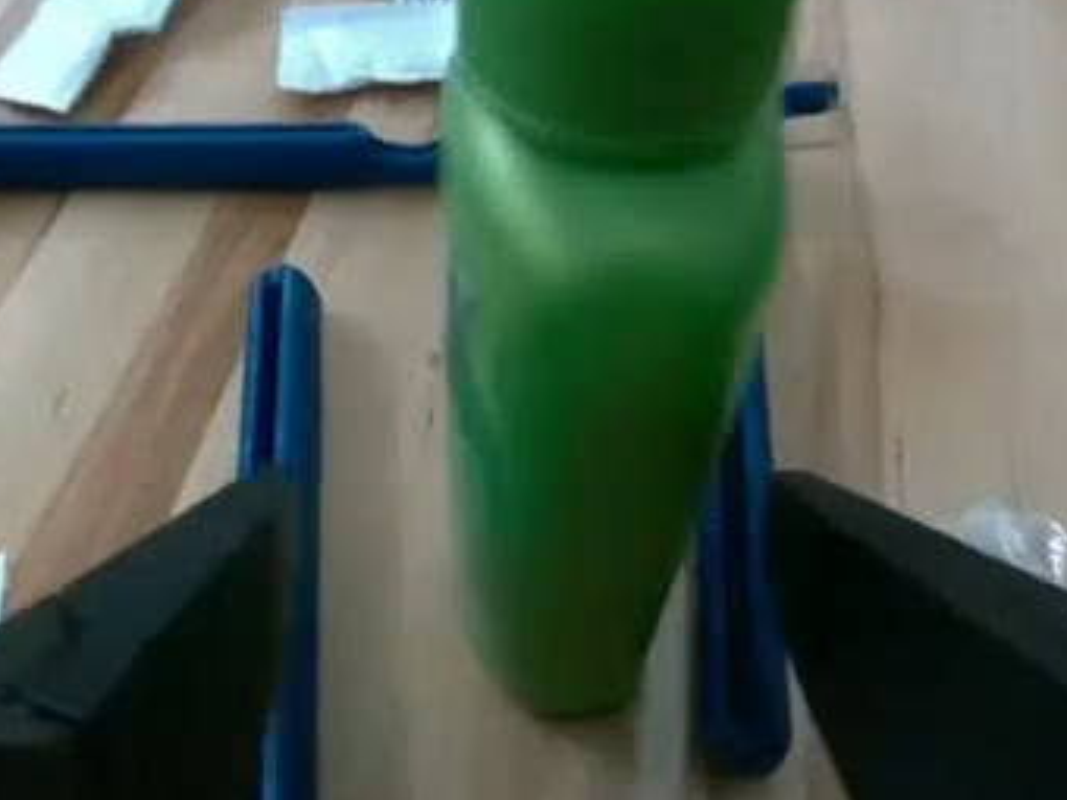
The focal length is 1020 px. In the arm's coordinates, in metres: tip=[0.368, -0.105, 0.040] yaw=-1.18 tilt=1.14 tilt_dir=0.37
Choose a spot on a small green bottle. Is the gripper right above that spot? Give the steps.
Small green bottle: pixel (607, 252)
Spot straight below the gripper: (532, 530)
Error right in the picture: about -0.002 m
Error up in the picture: about -0.015 m (measured parallel to the ground, though from here the point appears above the landing spot)
Picture right, in the arm's axes = (cos(yaw), sin(yaw)) = (cos(-1.18), sin(-1.18)) = (0.381, -0.925)
Picture up, in the arm's axes = (-sin(yaw), cos(yaw)) = (0.925, 0.381)
Move = error right * picture right + error up * picture up = -0.002 * (0.381, -0.925) + (-0.015) * (0.925, 0.381) = (-0.015, -0.004) m
Goal = tip + move = (0.368, -0.105) + (-0.015, -0.004) = (0.353, -0.109) m
Length of the move = sqrt((-0.015)^2 + (-0.004)^2) = 0.016 m
Lined up (within 0.02 m)? 0.016 < 0.02, so yes
